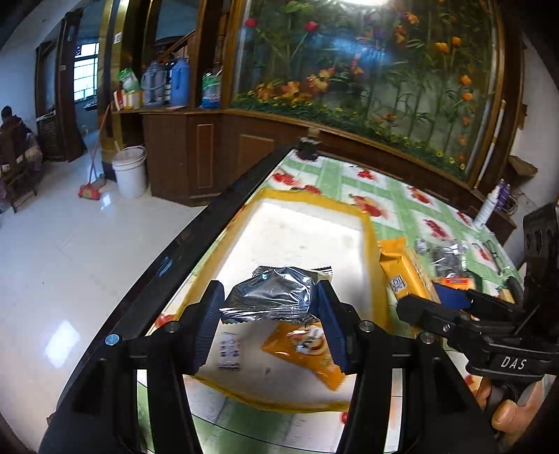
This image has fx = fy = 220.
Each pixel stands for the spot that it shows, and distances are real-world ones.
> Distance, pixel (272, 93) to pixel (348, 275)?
125.7 centimetres
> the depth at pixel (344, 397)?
14.4 centimetres
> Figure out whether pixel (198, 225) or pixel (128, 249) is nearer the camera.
pixel (198, 225)
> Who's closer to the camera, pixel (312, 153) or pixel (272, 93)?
pixel (312, 153)
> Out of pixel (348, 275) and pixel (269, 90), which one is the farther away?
pixel (269, 90)
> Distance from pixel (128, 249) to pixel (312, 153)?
123.6 centimetres
